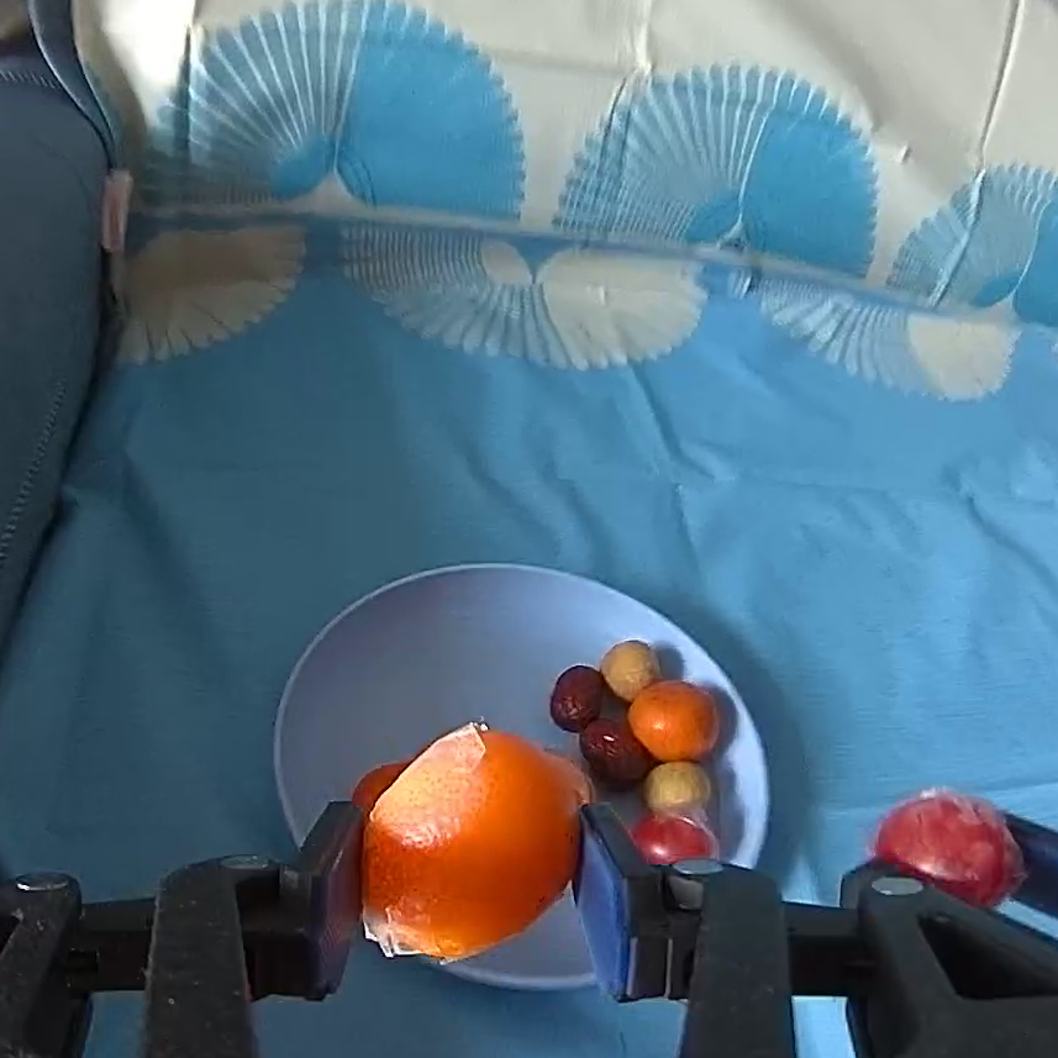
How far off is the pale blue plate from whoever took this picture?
Its depth is about 15.1 inches.

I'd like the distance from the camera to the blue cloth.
19.4 inches or so.

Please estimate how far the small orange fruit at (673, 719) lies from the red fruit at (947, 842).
8.0 inches or so.

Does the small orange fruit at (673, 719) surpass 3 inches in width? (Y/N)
N.

